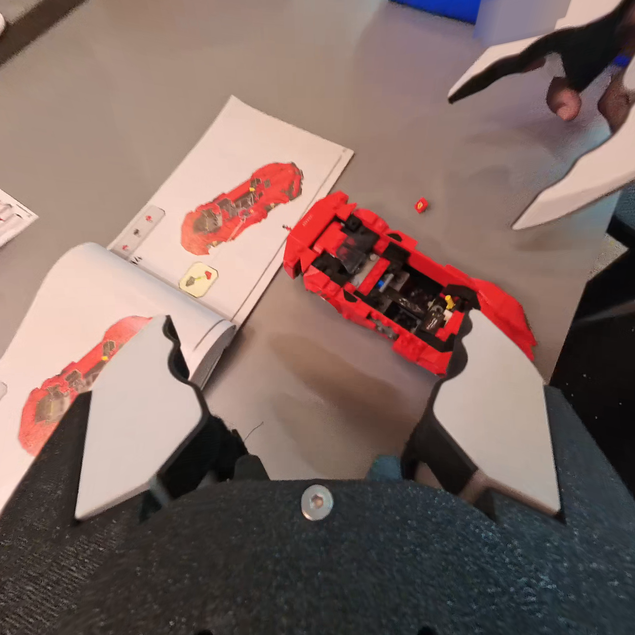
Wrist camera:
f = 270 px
From this vantage point, how far off is point (1, 279)?
Answer: about 20.2 centimeters
Report the depth value at point (31, 338).
Answer: about 17.9 centimeters
i need the depth for point (14, 416)
Answer: about 17.1 centimeters
what is the distance from camera to point (37, 175) minus the distance to point (44, 291)
Answer: about 4.9 centimeters
the depth at point (554, 270)?
Answer: about 19.7 centimeters
How far does point (329, 443) lie from the point of view of this shot?
Answer: about 16.8 centimeters
Distance between point (44, 291) and point (14, 416) please
Answer: about 8.2 centimeters
What's the length of the vector from point (554, 270) to point (329, 443)?
Answer: about 20.5 centimeters
